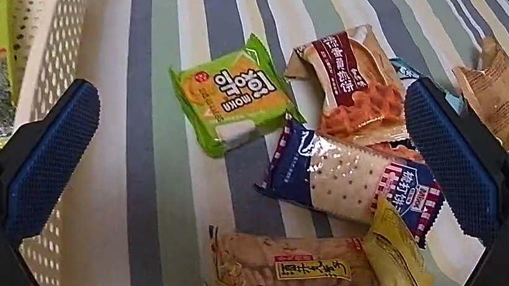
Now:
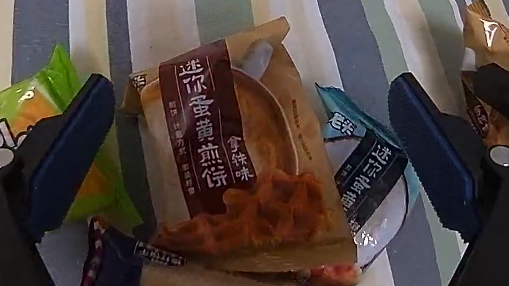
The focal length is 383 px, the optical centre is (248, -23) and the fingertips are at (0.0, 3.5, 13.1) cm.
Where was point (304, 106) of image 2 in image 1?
[386, 60]
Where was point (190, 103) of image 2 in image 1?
[332, 51]
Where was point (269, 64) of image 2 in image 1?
[365, 37]
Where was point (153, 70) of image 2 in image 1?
[308, 44]
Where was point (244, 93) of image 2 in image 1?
[356, 50]
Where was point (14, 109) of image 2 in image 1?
[231, 64]
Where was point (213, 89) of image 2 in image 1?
[342, 46]
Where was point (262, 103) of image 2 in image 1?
[365, 54]
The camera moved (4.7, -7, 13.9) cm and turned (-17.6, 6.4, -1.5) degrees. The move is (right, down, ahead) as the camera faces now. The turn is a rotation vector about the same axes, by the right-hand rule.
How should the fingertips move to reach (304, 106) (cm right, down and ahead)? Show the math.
Match in image 1: (386, 60)
Lens distortion: large, but it mostly cancels out here
With the camera's turn undone = (386, 60) rotated by (17.6, -6.4, 1.5) degrees = (336, -57)
Shift in y = -57 - 106 = -163 px
Pixels from centre = -57 - (-23) = -34 px
Depth = (focal length * move down - pixels from centre * move ahead) / shift = (383 * (-7) - (-34) * 13.9) / (-163) = (-2681 - (-472.6)) / (-163) = -2208.4 / (-163) = 13.5 cm
Right of the camera ≈ 2.1 cm
Down from the camera ≈ 4.8 cm
Offset = (right, down, depth) - fingertips = (2.1, 4.8, 13.5) - (0.0, 3.5, 13.1) = (2.1, 1.3, 0.4) cm
Between the fingers? maybe
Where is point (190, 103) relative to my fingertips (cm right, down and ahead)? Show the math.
Match in image 1: (332, 51)
Lens distortion: small
With the camera's turn undone = (332, 51) rotated by (17.6, -6.4, 1.5) degrees = (287, -67)
Shift in y = -67 - 103 = -170 px
Pixels from centre = -67 - (-23) = -44 px
Depth = (focal length * move down - pixels from centre * move ahead) / shift = (383 * (-7) - (-44) * 13.9) / (-170) = (-2681 - (-611.6)) / (-170) = -2069.4 / (-170) = 12.2 cm
Right of the camera ≈ -1.9 cm
Down from the camera ≈ 4.2 cm
Offset = (right, down, depth) - fingertips = (-1.9, 4.2, 12.2) - (0.0, 3.5, 13.1) = (-1.9, 0.7, -0.9) cm
Between the fingers? yes
